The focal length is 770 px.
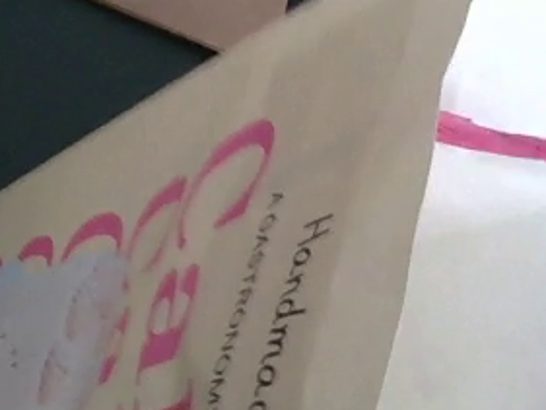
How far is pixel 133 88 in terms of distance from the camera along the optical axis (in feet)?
1.411

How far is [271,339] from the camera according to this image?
4.06 inches

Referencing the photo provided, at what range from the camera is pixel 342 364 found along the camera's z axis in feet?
0.296

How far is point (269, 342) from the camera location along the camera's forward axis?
0.339 feet

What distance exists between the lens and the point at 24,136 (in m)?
0.371
